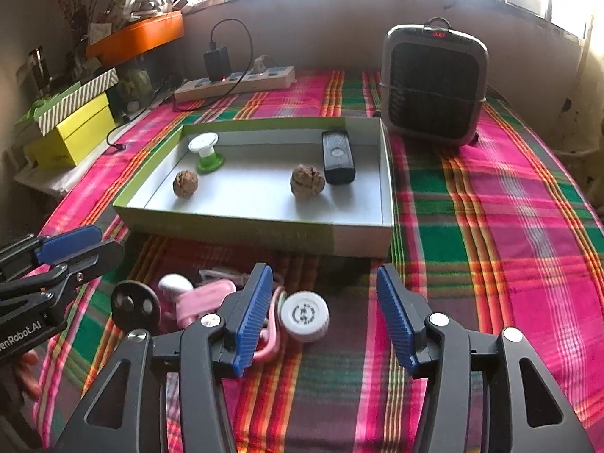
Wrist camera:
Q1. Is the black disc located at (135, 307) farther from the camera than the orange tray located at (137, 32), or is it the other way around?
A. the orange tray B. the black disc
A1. A

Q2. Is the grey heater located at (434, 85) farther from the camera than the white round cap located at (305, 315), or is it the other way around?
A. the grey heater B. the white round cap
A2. A

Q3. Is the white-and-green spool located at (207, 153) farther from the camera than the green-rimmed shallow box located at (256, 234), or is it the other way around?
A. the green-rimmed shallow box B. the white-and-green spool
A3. B

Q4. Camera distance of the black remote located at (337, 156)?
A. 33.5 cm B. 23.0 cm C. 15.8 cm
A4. B

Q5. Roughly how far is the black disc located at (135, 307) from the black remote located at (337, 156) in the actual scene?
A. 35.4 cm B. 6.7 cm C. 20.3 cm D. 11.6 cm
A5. C

